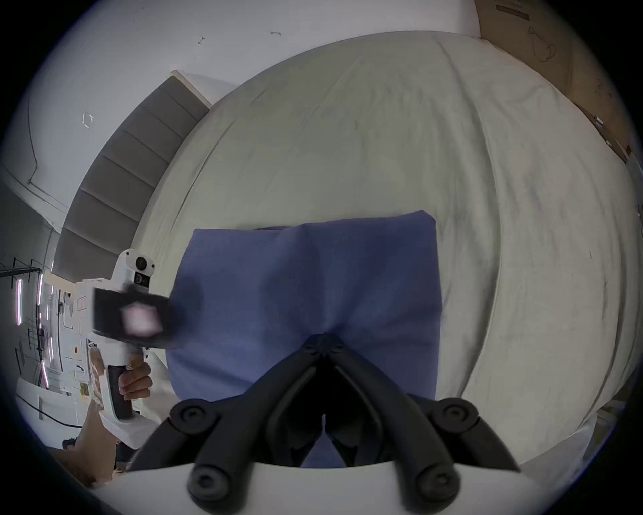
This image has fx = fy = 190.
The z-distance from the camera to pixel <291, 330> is 4.8 in.
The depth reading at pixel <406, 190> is 5.3 in.
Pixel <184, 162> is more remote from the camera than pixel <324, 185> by 10.9 in.
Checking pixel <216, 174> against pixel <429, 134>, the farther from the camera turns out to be pixel <216, 174>.
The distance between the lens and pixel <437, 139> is 5.4 in.
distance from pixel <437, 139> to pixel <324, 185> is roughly 4.8 in
